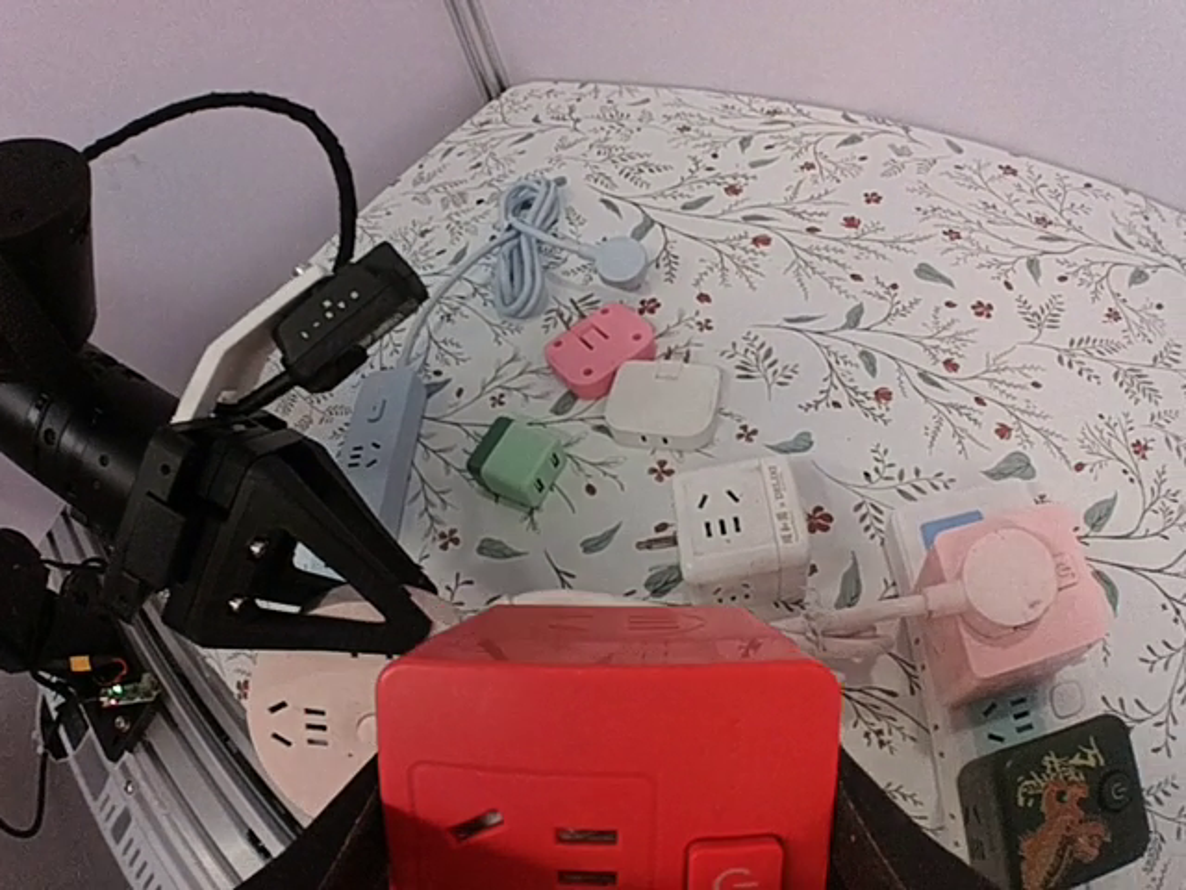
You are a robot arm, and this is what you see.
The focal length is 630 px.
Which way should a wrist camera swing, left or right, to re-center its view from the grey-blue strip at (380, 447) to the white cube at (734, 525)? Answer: right
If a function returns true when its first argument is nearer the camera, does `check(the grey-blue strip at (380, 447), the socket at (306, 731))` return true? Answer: no
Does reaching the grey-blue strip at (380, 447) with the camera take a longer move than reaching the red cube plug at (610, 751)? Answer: yes
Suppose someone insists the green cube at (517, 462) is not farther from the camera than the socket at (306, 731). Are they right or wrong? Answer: wrong
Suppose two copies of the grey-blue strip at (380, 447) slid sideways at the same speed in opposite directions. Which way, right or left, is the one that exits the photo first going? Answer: left
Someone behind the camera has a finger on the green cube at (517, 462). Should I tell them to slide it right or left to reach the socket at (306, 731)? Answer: left
